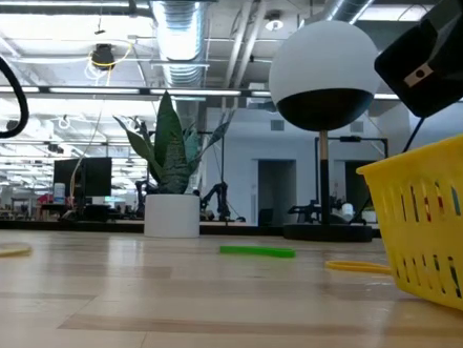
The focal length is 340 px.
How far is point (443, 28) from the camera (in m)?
0.206
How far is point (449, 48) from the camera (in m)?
0.175
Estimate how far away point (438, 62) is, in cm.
17.1
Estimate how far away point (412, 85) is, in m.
0.266
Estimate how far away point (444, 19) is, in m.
0.207
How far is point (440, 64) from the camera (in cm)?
17.1
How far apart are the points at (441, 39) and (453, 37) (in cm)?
1.2
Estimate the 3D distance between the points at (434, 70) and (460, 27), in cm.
6.8
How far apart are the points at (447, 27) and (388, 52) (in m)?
0.061
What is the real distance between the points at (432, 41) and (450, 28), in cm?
3.6
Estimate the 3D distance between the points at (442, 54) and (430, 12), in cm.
6.9
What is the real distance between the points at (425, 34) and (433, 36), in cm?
0.5
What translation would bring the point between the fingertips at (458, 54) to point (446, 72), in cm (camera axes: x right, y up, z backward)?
0.0, -0.6, -0.7
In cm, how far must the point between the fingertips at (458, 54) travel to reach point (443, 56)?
1.0
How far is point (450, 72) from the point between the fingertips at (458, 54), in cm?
1.0
